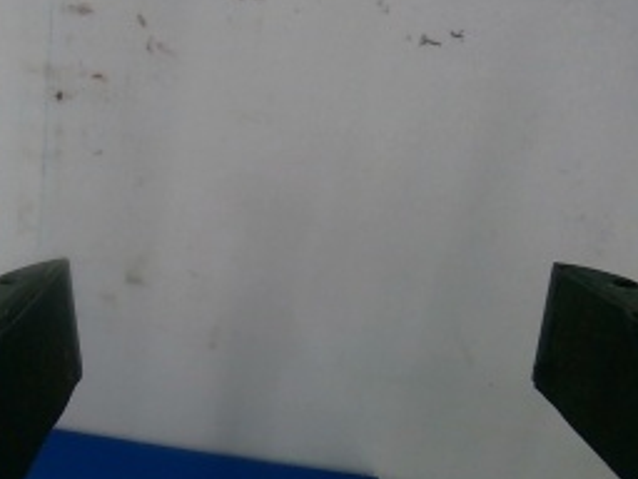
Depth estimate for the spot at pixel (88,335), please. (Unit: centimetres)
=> 21.9 centimetres.
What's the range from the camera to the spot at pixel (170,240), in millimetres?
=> 211 millimetres.
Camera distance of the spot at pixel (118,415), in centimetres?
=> 22.9 centimetres.
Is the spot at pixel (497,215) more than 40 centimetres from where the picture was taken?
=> No.
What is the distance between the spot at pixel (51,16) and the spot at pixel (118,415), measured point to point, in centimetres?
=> 16.5 centimetres.
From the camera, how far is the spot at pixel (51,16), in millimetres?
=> 188 millimetres.
